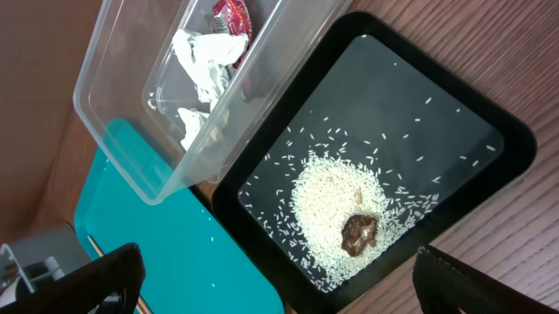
Is the gripper to the left of the black tray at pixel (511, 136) in the image? Yes or no?
=> yes
What's the along-axis gap between the gripper tips and the black tray (cm)? Just the number.
=> 14.4
